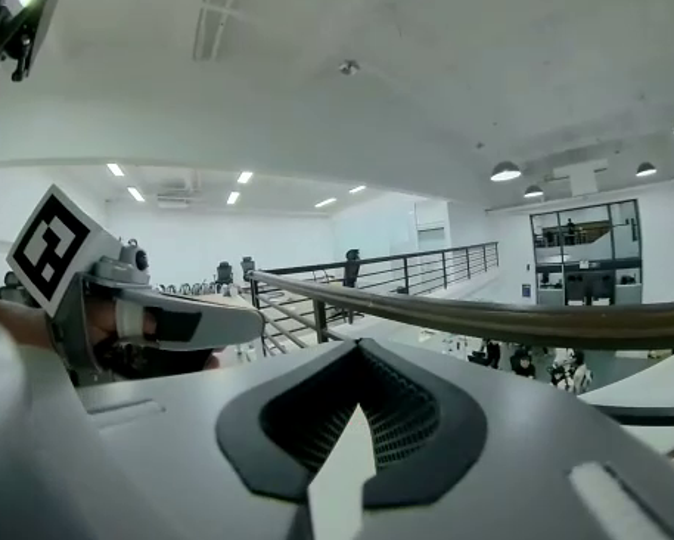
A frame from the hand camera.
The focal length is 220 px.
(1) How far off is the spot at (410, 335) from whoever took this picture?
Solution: I'd say 146.6 in.
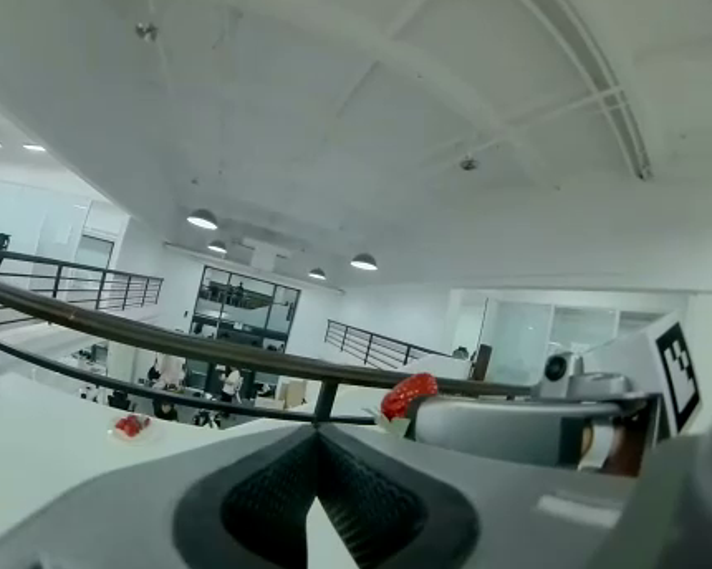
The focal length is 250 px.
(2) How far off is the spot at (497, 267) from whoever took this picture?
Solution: I'd say 161.2 in.
